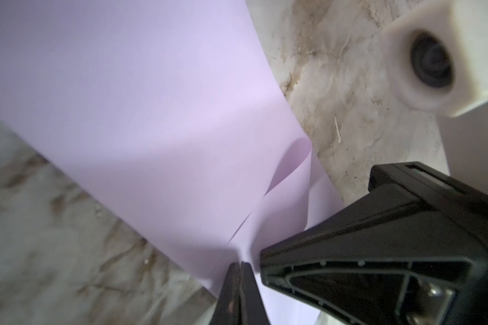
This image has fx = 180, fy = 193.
the lilac paper sheet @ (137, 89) offset above or below gripper aim (wrist camera):
8.2 cm up.
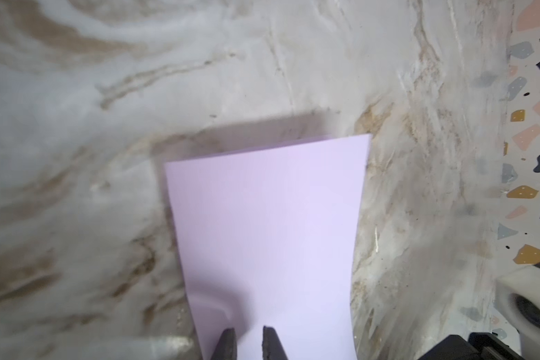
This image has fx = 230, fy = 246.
the lilac paper sheet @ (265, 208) offset above or below gripper aim (wrist camera):
4.3 cm up.
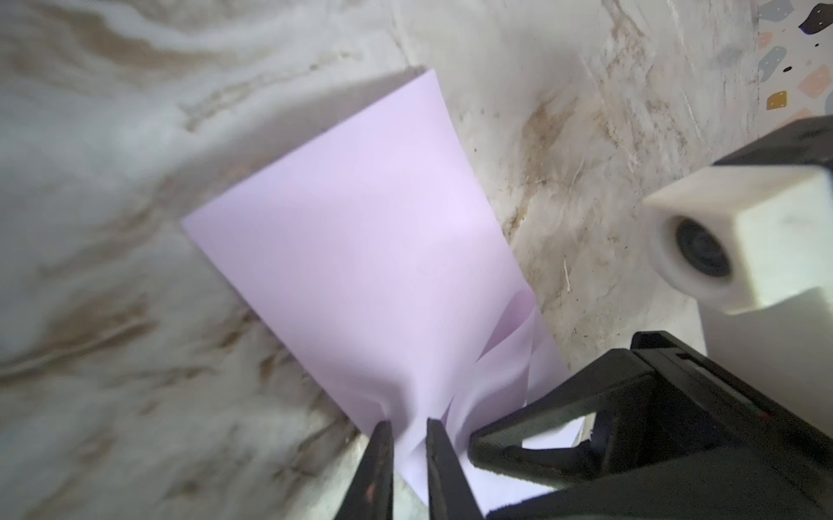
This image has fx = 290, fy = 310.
the lilac paper sheet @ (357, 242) offset above or below gripper aim (wrist camera):
5.2 cm up.
